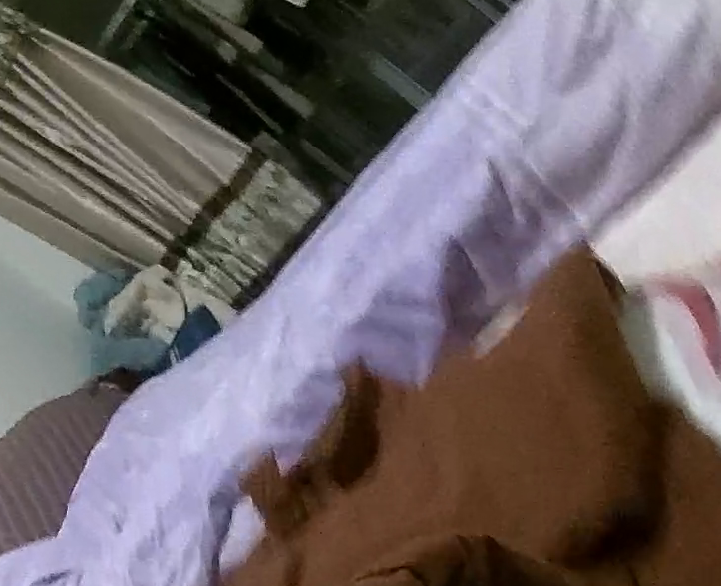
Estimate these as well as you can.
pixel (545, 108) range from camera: 62cm
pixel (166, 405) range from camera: 187cm
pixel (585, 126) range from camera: 54cm
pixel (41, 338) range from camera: 285cm
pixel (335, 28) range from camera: 332cm
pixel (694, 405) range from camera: 32cm
